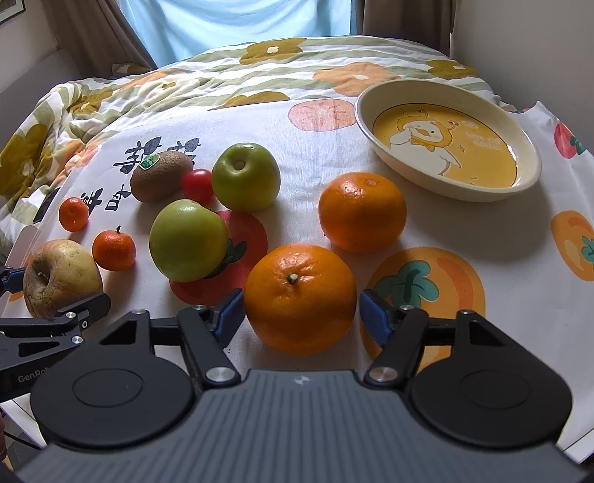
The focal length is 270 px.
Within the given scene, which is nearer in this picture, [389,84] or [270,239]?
[270,239]

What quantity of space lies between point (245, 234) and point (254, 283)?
0.09 metres

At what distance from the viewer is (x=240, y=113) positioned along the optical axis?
0.32 metres

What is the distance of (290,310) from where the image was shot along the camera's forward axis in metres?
0.11

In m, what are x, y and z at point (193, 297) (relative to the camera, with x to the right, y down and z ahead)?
(-0.074, 0.047, 0.177)

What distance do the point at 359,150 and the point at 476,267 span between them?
0.492ft

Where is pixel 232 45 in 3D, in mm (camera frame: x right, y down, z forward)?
(-315, -855, 1063)

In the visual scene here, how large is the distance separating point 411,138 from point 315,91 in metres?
0.53

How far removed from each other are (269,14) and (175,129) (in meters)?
1.31

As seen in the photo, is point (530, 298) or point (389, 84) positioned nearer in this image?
point (530, 298)

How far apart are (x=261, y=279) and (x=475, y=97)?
325mm

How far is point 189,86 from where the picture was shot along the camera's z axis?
850 millimetres

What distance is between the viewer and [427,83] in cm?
28.0

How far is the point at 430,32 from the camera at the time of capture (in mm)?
1054

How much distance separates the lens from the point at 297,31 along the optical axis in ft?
4.06

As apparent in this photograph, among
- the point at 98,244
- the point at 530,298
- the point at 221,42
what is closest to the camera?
the point at 530,298

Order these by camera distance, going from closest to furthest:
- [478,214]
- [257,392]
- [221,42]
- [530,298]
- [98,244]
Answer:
1. [257,392]
2. [530,298]
3. [98,244]
4. [478,214]
5. [221,42]

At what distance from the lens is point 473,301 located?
0.503ft

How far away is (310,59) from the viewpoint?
34.22 inches

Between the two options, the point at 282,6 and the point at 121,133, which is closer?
the point at 121,133

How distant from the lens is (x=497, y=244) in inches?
6.94

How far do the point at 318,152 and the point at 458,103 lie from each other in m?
0.20

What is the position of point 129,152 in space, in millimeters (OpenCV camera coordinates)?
(-225, -100, 304)
